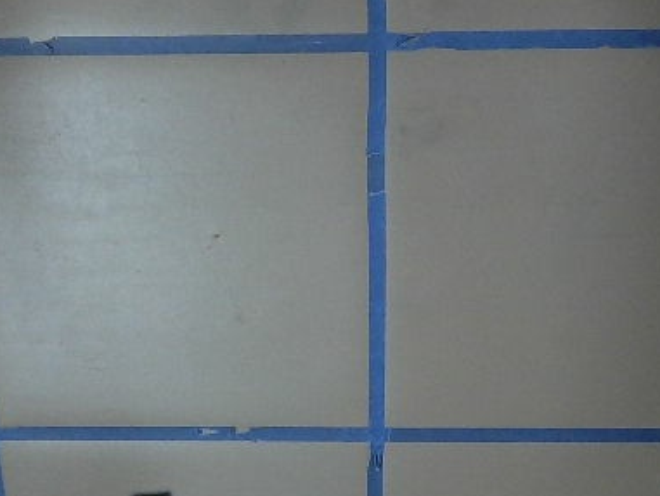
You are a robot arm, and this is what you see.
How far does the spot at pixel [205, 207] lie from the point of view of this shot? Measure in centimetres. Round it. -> I'd say 46 centimetres.
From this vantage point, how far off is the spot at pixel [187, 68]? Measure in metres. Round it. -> Depth: 0.44 metres.
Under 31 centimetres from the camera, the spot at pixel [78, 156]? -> nope
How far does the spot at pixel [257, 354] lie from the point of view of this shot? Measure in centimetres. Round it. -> I'd say 49 centimetres.
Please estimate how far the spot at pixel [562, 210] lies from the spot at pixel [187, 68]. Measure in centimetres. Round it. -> About 22 centimetres, straight-line.
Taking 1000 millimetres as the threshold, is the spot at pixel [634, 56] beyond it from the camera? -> nope
